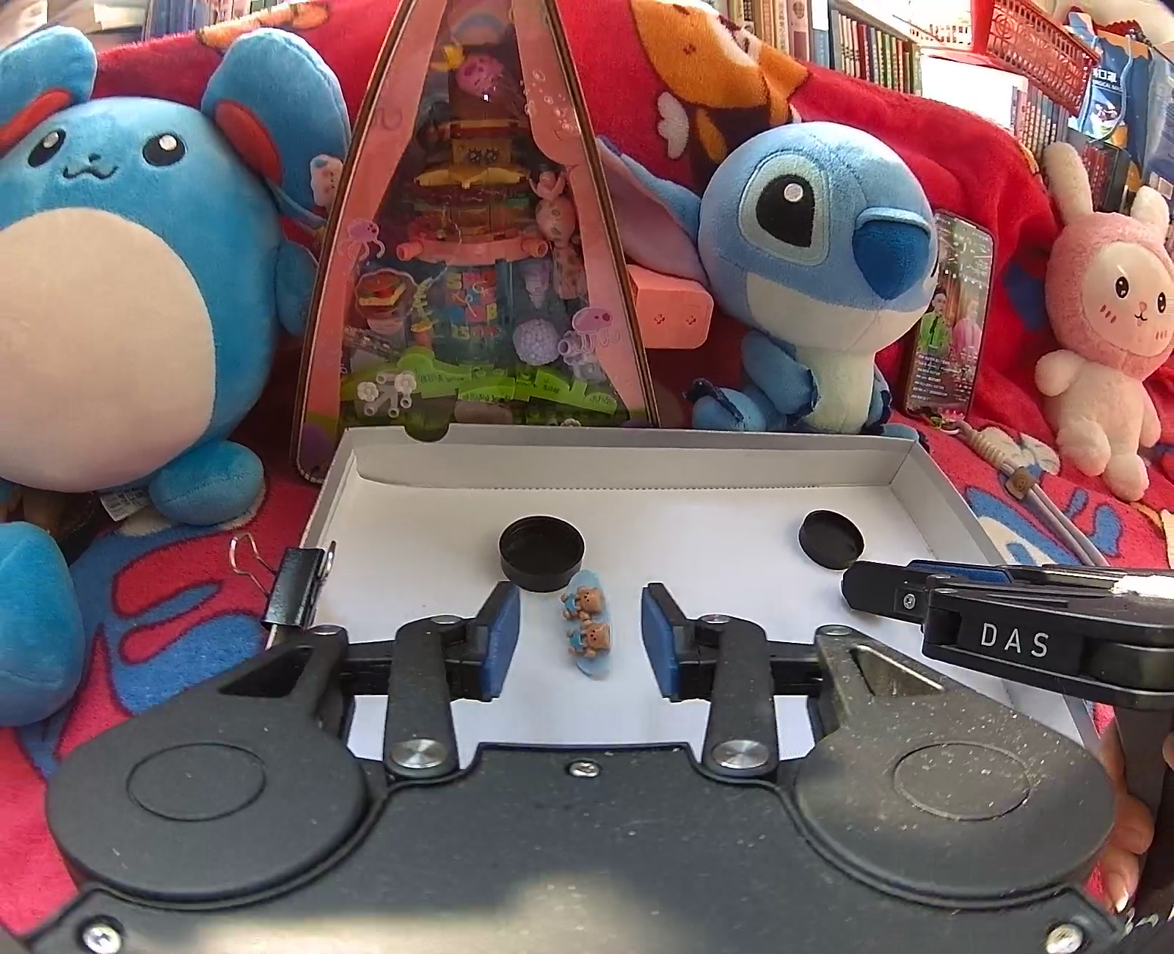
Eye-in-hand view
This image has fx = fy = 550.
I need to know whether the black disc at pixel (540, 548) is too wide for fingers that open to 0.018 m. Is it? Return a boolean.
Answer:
True
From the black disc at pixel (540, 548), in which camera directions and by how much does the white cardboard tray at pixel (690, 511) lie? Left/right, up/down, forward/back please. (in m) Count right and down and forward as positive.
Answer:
0.068, -0.011, 0.039
